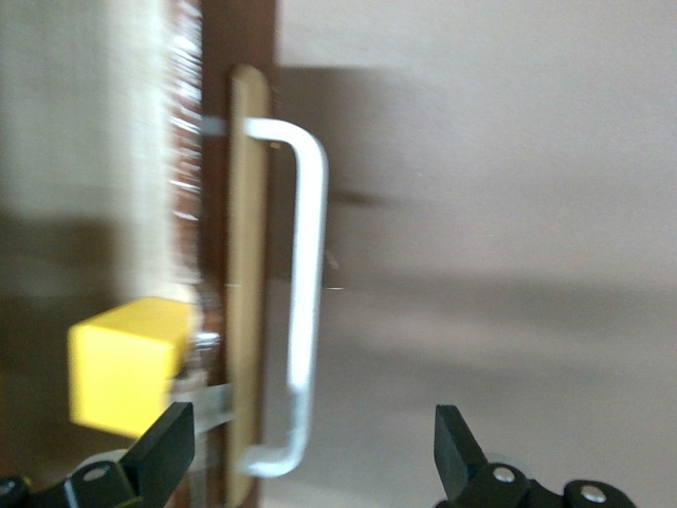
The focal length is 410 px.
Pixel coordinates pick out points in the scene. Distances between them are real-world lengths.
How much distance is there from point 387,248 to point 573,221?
0.435ft

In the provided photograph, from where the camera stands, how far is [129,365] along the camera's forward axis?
17.5 centimetres

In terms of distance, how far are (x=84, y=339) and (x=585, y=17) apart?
1.113 ft

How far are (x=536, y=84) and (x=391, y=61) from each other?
0.328ft

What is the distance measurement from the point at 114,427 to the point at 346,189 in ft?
0.700

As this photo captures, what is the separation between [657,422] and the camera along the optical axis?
11.76 inches

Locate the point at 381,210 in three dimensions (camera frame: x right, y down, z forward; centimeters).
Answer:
(3.0, -3.7, 31.4)

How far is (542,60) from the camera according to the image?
0.271 meters

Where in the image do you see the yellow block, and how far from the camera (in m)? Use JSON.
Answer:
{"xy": [123, 365], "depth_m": 0.176}

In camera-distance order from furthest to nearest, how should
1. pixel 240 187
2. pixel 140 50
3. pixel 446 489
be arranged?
pixel 140 50 > pixel 240 187 > pixel 446 489

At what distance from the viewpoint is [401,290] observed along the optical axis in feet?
1.057

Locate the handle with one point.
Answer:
[307, 307]

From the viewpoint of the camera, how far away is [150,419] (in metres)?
0.178

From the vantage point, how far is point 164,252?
205 millimetres

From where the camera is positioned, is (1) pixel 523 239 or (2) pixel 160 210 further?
(1) pixel 523 239

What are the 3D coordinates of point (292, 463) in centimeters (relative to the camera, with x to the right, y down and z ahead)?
(-2.4, 9.8, 19.5)

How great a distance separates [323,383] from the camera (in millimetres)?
353

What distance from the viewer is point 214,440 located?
0.569 ft
